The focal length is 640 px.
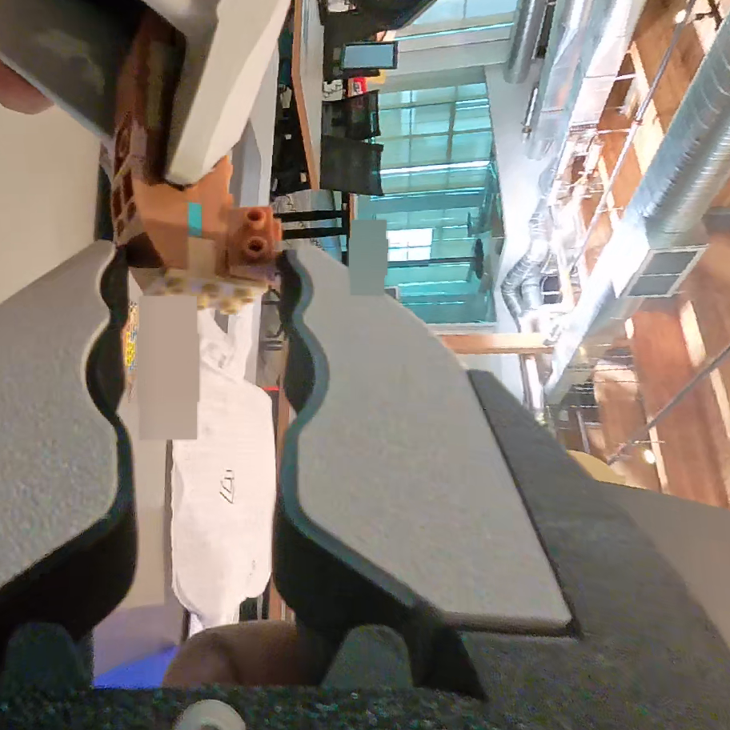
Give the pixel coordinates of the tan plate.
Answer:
[204,291]

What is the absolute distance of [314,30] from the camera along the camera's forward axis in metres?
2.869

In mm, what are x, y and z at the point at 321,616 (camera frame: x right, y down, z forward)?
(-7, 29, 78)

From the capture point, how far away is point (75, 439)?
0.247 feet

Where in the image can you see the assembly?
(170, 212)

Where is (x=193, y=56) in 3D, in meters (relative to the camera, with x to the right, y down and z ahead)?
(-0.038, -0.065, 0.125)

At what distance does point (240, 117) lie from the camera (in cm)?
13.2

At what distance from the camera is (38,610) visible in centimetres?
6.2

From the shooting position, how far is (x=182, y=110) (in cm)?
12.4

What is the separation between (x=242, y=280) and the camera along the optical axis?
133mm

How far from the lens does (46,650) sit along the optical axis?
0.182 feet

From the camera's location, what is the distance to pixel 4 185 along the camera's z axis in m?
0.231
